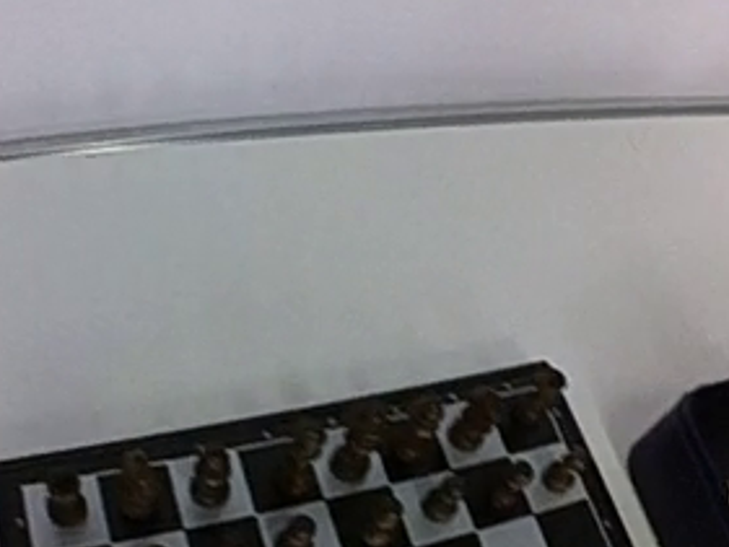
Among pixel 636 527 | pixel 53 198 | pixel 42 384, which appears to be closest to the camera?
pixel 42 384

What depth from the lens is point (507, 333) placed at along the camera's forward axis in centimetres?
48.2

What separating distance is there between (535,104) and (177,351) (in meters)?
0.350

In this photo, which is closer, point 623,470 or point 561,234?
point 623,470

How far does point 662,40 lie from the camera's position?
63.8 cm

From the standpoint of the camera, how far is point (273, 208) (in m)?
0.496

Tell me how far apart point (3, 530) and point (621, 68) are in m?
0.539

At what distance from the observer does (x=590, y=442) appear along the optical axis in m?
0.450

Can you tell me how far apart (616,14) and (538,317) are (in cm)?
24.7

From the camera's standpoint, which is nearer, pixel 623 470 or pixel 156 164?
pixel 623 470

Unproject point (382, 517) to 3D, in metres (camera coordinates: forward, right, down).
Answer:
(0.365, 0.008, 0.103)

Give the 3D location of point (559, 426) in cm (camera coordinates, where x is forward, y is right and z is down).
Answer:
(43.3, 9.8, 7.7)

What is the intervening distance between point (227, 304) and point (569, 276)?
206 mm

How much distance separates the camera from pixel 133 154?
49.7cm

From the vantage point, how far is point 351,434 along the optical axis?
1.245 feet

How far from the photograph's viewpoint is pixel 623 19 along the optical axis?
0.606m

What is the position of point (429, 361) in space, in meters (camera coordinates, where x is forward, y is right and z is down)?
(0.457, 0.034, 0.046)

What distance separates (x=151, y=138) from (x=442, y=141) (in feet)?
0.605

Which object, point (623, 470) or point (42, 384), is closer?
point (42, 384)

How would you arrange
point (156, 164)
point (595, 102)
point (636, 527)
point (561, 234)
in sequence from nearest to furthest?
point (636, 527) < point (156, 164) < point (561, 234) < point (595, 102)

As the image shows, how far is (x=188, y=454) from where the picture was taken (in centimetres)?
37.7

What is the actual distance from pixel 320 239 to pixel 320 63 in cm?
12.7

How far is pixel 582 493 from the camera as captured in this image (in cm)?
41.2
